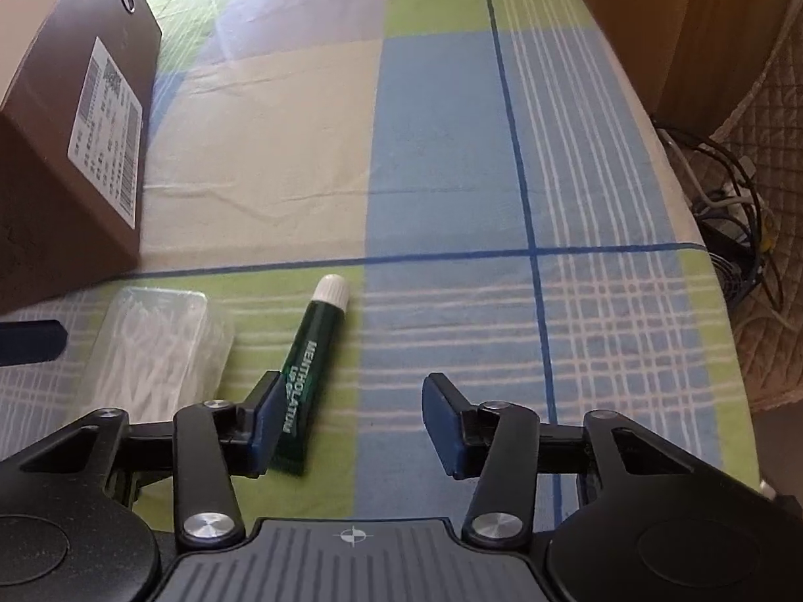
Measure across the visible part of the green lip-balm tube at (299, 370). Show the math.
Physical span: about 1.9 cm
Edges: (283, 366), (328, 378)
Apparent span = sqrt((328 - 283)^2 + (378 - 366)^2) = 47 px
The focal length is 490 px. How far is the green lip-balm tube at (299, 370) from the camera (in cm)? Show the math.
Depth = focal length * physical span / apparent span = 490 * 1.9 / 47 = 19.8 cm
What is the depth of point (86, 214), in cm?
20.2
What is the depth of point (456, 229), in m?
0.225
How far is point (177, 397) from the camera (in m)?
0.180
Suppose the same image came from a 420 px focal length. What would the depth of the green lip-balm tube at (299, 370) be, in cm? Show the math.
Depth = focal length * physical span / apparent span = 420 * 1.9 / 47 = 17.0 cm
